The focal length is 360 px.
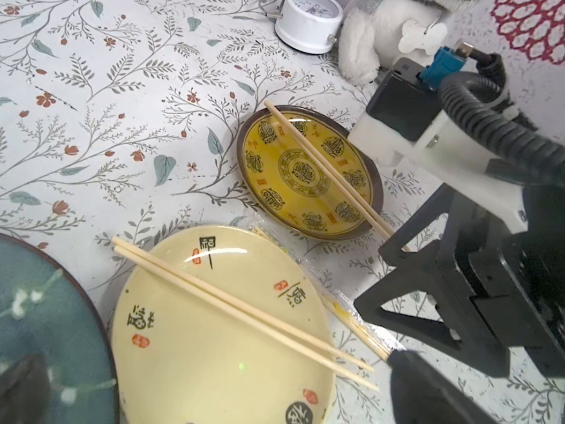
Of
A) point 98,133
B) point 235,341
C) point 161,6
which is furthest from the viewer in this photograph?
point 161,6

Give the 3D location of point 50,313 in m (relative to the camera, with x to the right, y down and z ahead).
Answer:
(-0.138, 0.057, 0.204)

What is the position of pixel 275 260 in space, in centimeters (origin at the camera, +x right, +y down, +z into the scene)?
(-0.8, 3.4, 28.4)

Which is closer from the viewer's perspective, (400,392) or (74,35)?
(400,392)

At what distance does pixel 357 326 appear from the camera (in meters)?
0.30

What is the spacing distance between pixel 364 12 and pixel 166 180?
31.3 cm

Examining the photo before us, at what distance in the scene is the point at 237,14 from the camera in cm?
47.1

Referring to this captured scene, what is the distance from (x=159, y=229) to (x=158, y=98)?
0.458 feet

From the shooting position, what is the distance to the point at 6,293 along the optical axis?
0.659 feet

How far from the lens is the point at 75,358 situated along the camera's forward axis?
201mm

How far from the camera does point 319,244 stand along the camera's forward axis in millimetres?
328

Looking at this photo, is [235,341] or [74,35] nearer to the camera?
[235,341]

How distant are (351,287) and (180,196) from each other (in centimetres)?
15.9

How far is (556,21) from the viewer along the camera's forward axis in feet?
1.60

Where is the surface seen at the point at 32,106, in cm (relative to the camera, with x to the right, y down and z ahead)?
(-22.3, -8.7, 28.4)

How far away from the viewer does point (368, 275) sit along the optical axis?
329 millimetres

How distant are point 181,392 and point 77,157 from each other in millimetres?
188

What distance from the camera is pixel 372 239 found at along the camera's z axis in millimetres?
353

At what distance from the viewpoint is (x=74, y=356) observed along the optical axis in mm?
201

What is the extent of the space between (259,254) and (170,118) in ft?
0.52

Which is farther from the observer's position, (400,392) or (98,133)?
(98,133)

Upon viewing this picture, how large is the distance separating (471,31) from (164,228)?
0.52m

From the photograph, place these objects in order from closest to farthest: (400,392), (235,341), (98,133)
(400,392)
(235,341)
(98,133)
